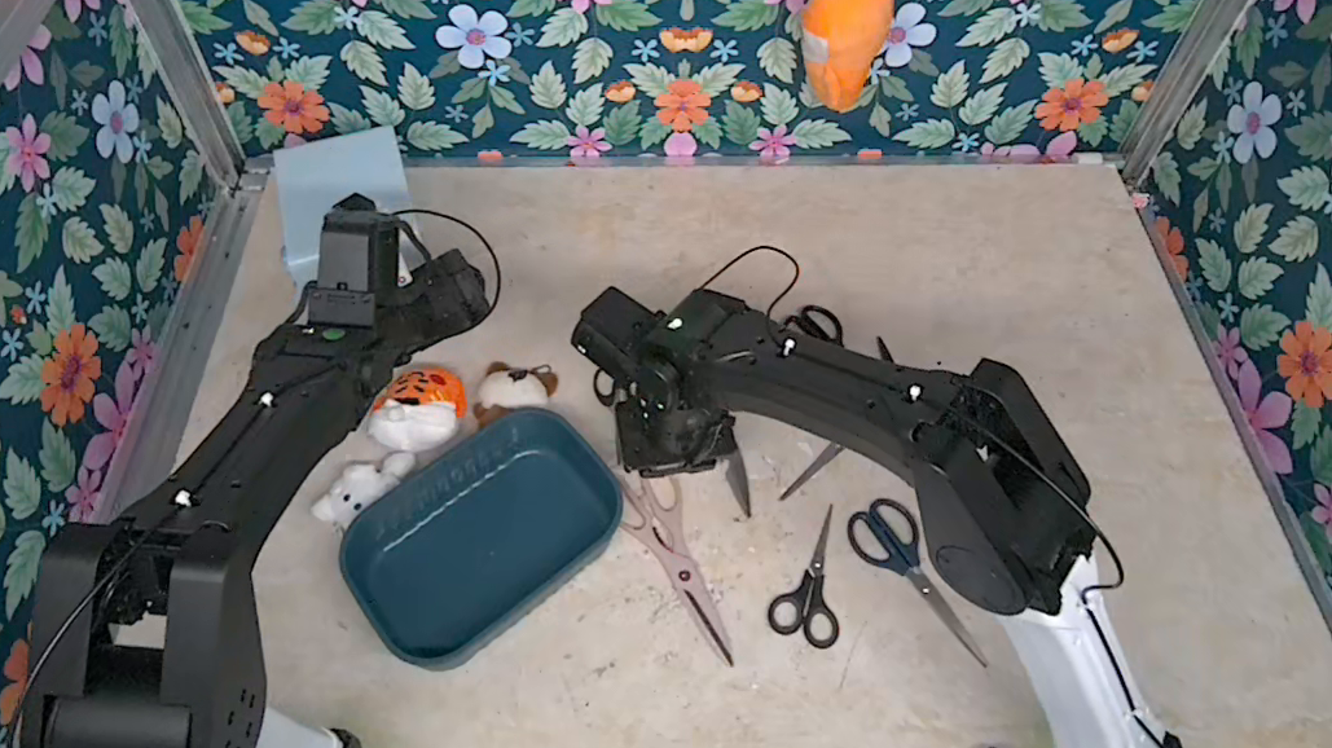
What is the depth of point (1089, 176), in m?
1.235
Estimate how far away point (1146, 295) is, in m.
1.111
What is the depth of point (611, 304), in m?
0.780
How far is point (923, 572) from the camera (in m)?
0.891
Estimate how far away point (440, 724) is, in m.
0.812
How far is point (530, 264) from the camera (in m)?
1.151
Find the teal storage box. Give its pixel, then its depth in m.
(456, 551), 0.908 m
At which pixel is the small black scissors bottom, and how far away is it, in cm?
(809, 607), 86.6 cm
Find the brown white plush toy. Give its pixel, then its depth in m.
(504, 388), 0.985 m
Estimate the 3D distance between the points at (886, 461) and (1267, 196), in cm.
70.7
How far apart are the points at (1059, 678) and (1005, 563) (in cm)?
13.3
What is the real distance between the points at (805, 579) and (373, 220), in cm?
51.4
